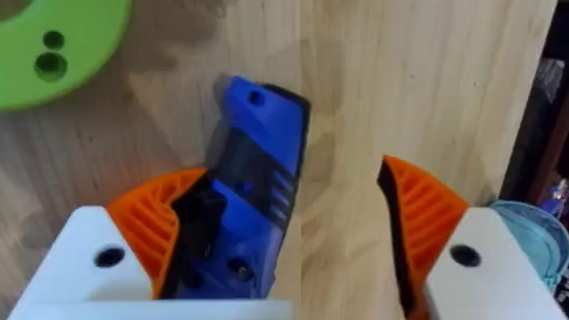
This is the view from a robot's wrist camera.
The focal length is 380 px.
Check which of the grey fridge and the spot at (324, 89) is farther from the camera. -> no grey fridge visible
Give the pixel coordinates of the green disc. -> (34, 31)
